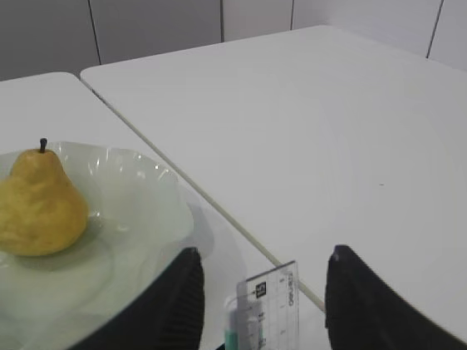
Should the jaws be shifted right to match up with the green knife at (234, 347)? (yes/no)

No

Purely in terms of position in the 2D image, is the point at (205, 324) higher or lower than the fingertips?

Lower

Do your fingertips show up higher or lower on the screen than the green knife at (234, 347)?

Higher

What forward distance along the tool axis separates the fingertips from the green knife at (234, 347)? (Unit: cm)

1.3

